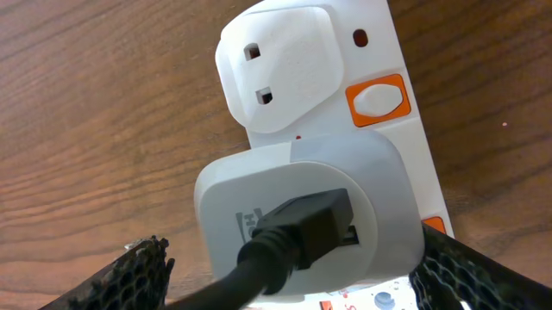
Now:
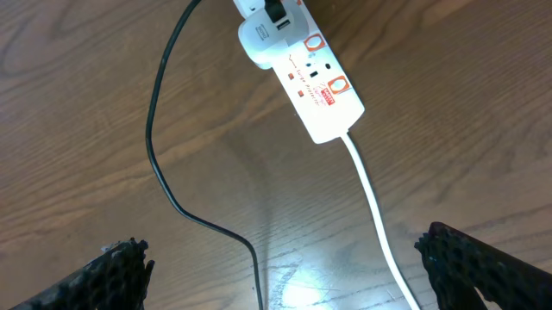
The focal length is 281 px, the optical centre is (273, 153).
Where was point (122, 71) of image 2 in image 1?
[26, 130]
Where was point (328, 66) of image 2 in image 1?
out of view
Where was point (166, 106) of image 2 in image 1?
[83, 219]
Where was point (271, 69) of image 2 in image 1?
hidden
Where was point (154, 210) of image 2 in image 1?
out of view
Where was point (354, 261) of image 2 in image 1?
out of view
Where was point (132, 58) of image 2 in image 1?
[41, 111]
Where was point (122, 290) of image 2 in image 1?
on the gripper
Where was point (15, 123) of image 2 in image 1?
out of view
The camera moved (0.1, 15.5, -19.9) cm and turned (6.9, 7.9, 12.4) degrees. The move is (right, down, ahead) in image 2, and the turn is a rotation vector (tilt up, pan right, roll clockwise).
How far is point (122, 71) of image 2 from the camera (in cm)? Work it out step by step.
Same point in image 1: (26, 130)
Lens distortion: small
Corrected for the turn = (26, 130) rotated by (-6.9, -7.9, -12.4) degrees = (-51, 230)
Shift in x = -51 - 122 = -173 px
Pixels from centre = -51 - 273 = -324 px
Depth = (focal length × move right - pixels from centre × move ahead) / shift = (281 × 0.1 - (-324) × (-19.9)) / (-173) = (28.1 - 6447.6) / (-173) = -6419.5 / (-173) = 37.1 cm
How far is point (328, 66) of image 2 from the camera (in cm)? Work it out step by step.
Same point in image 1: out of view, so can't triangulate
Estimated depth ≈ 29.8 cm
